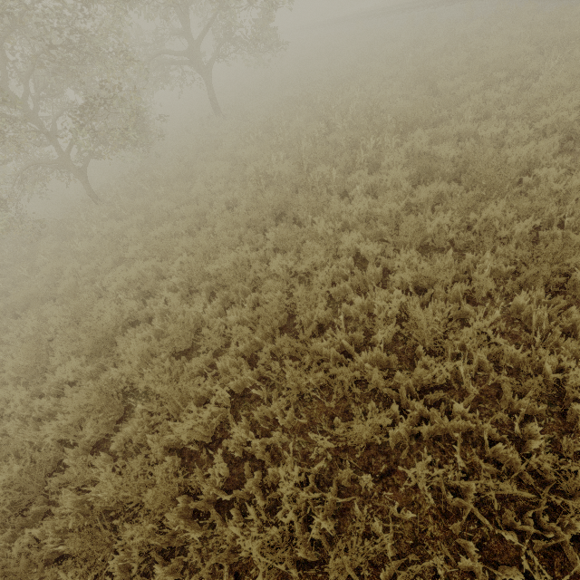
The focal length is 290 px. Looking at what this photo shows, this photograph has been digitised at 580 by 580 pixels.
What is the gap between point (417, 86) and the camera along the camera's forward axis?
385 inches

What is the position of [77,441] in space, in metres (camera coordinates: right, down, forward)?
(-3.12, 2.23, 4.25)

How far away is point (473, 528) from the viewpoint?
2635mm

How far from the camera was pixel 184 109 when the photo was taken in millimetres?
21922

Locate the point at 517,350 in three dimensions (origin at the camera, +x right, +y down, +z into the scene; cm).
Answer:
(257, 68, 329)

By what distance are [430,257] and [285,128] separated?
903cm

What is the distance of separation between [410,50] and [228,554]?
18.0 m

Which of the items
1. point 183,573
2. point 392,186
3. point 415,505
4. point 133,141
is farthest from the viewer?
point 133,141

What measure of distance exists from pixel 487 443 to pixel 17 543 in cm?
538

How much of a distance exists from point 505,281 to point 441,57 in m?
10.8

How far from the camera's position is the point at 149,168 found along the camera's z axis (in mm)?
13328

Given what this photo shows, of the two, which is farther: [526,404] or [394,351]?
[394,351]

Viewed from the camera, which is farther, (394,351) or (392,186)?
(392,186)

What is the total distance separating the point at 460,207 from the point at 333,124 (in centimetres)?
682

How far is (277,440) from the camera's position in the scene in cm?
351

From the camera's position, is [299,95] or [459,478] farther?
[299,95]

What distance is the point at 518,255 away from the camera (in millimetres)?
3977

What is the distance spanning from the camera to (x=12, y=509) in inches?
148

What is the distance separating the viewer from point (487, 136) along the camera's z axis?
6.54 metres

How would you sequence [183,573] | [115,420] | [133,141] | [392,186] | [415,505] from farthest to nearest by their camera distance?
[133,141], [392,186], [115,420], [183,573], [415,505]

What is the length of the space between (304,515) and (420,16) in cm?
2524

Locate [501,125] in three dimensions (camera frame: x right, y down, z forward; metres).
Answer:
(4.83, -3.76, 6.62)
